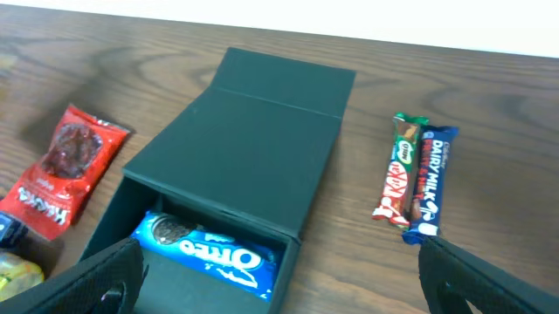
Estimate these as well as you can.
To make the red foil packet @ x=41, y=201's bounding box enclose the blue Oreo pack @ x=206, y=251 as well, do you extend it on the left or right side? Answer in JSON.
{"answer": "right"}
When passing the blue Oreo pack over to the red foil packet @ x=41, y=201, does the object travel leftward in the photo? Answer in JSON.
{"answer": "yes"}
